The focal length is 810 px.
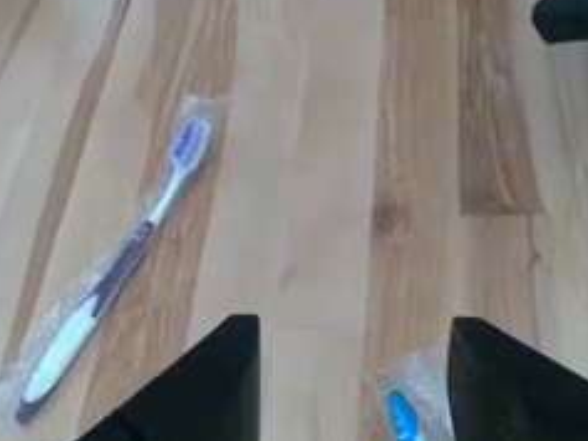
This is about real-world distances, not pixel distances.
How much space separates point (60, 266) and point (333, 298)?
0.155m

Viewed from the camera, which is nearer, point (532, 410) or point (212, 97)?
point (532, 410)

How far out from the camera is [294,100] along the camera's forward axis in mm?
467

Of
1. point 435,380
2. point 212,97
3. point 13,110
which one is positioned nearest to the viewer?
point 435,380

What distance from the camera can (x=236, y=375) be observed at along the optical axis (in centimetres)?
8.4

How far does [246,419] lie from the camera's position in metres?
0.087

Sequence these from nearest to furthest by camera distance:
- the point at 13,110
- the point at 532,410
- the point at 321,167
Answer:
the point at 532,410 → the point at 321,167 → the point at 13,110

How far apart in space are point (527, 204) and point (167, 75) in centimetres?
23.8

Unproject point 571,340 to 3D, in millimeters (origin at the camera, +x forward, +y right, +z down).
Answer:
(349, 120, 52)

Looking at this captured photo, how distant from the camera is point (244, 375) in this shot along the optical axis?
87 millimetres

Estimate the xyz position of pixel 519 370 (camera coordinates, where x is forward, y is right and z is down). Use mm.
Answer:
(87, 24, 16)

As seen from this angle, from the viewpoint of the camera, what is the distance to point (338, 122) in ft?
1.473

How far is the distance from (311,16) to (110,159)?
15.4 centimetres

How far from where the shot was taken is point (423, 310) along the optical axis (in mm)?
373

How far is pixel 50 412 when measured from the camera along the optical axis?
38.8 centimetres

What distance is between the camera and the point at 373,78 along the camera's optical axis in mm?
462

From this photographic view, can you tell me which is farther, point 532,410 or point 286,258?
point 286,258

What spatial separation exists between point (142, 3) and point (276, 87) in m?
0.141

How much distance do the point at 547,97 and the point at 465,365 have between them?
35.8 centimetres

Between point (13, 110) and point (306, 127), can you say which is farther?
point (13, 110)

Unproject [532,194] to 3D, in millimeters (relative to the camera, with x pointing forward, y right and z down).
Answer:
(395, 116, -13)

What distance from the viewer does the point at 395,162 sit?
42.5cm

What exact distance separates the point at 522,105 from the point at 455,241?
3.56 inches
